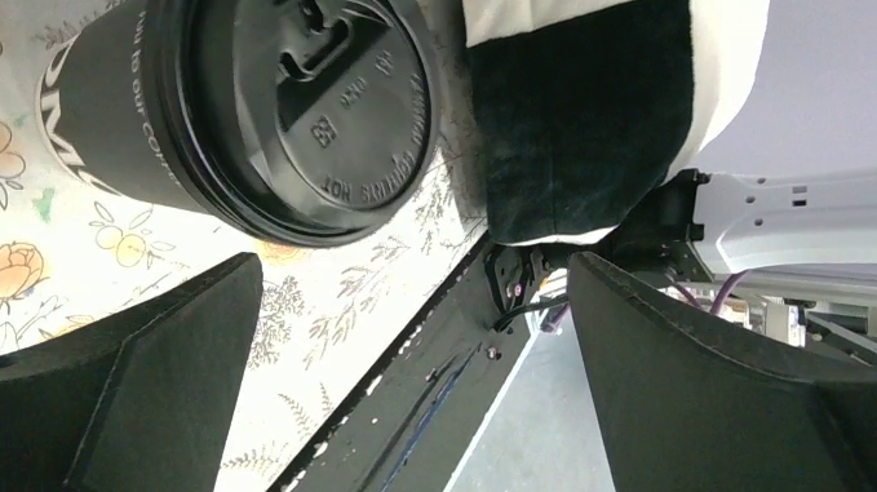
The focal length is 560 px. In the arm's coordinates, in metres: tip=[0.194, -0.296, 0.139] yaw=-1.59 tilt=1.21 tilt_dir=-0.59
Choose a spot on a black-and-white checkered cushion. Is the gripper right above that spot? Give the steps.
Black-and-white checkered cushion: at (618, 26)
Where the gripper would land: (154, 240)
Error right in the picture ~ 0.225 m
Error up in the picture ~ 0.126 m
Picture right, in the arm's axes = (cos(yaw), sin(yaw)) = (cos(-1.59), sin(-1.59)) = (-0.019, -1.000)
Picture up, in the arm's axes = (-sin(yaw), cos(yaw)) = (1.000, -0.019)
Move = error right * picture right + error up * picture up = 0.225 * (-0.019, -1.000) + 0.126 * (1.000, -0.019) = (0.122, -0.227) m
Target = tip + move = (0.194, -0.296) + (0.122, -0.227) = (0.316, -0.523) m
Distance to move = sqrt(0.122**2 + (-0.227)**2) = 0.258 m
Lined up (within 0.02 m)? 0.258 >= 0.02, so no
